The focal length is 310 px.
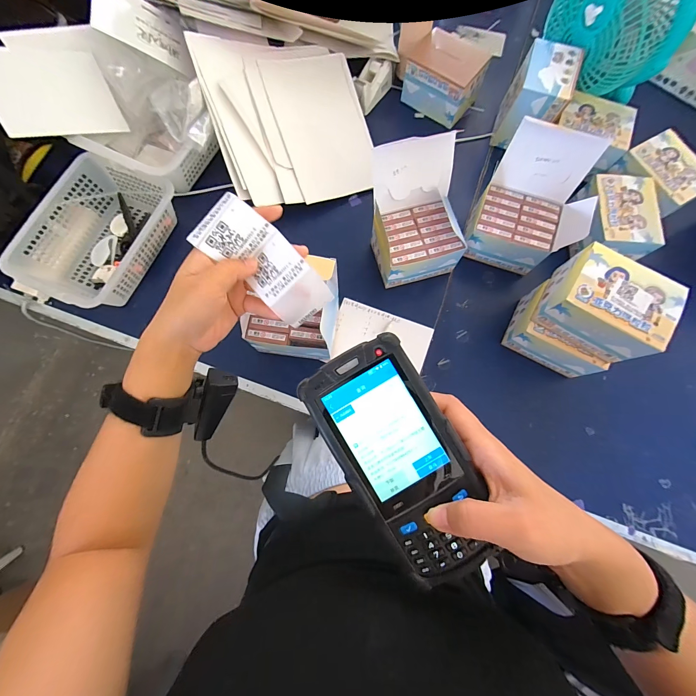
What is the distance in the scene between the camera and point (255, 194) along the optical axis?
1.925 ft

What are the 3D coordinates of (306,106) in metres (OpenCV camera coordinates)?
(-0.083, -0.487, 0.630)

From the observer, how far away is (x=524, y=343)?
0.531 metres

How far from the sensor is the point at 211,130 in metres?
0.570

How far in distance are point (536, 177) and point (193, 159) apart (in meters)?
0.630

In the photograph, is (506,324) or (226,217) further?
(506,324)

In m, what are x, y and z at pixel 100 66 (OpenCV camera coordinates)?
(-0.465, -0.529, 0.588)

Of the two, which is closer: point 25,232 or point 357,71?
point 25,232

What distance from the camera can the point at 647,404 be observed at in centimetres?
56.6

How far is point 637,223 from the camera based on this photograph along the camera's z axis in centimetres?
54.8

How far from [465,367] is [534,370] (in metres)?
0.126

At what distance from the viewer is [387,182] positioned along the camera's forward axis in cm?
50.9

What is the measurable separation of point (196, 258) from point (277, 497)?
289mm

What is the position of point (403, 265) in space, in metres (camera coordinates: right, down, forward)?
(0.093, -0.139, 0.528)

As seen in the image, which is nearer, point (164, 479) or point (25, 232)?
point (164, 479)

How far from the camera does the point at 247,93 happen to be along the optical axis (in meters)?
0.589

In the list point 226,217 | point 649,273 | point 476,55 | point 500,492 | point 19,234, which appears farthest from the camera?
point 476,55

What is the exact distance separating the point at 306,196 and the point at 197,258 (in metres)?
0.441

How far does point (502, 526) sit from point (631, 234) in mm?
629

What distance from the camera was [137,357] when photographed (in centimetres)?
25.6

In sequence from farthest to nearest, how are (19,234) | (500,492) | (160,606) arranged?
(160,606) > (19,234) > (500,492)

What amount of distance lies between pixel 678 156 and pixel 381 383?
80.1 cm

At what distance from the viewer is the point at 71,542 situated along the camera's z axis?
0.243 metres
